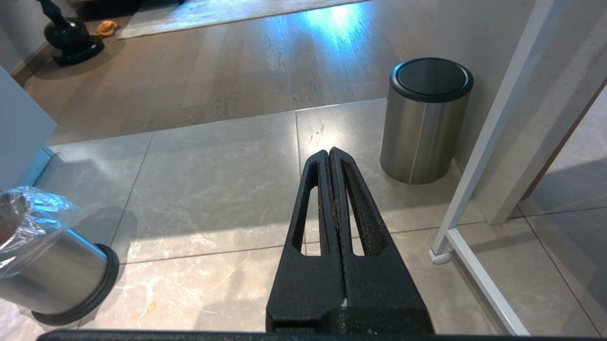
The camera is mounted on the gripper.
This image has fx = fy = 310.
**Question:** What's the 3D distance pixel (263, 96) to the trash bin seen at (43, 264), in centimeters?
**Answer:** About 93.6 cm.

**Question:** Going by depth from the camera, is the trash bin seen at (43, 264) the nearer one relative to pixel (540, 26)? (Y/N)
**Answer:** N

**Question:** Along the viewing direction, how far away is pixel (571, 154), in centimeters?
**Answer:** Close to 91.8 cm.

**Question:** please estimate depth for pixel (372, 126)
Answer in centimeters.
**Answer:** It's roughly 111.2 cm from the lens.

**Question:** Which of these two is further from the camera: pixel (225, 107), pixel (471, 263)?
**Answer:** Looks like pixel (225, 107).

